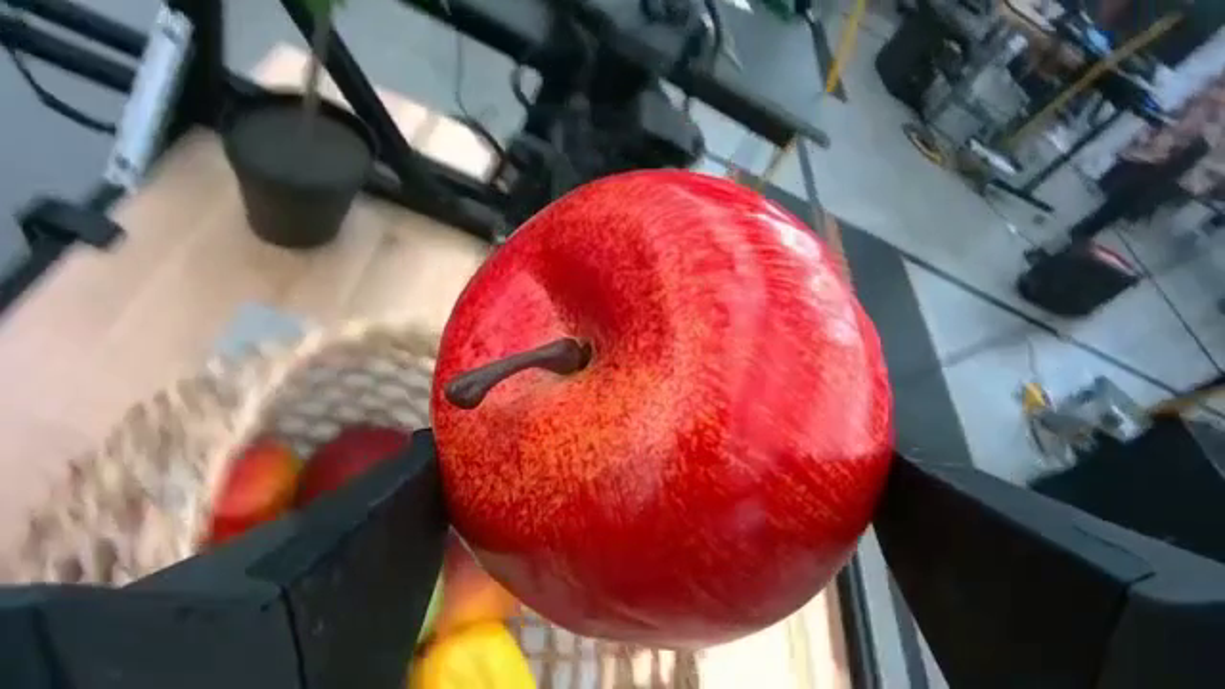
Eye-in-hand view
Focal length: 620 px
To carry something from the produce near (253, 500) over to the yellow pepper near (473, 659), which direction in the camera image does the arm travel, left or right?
right
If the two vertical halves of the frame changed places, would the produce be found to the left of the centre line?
no
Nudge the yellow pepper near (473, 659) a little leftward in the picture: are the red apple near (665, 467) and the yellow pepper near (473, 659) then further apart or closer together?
further apart
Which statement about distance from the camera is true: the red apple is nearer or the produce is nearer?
the red apple is nearer
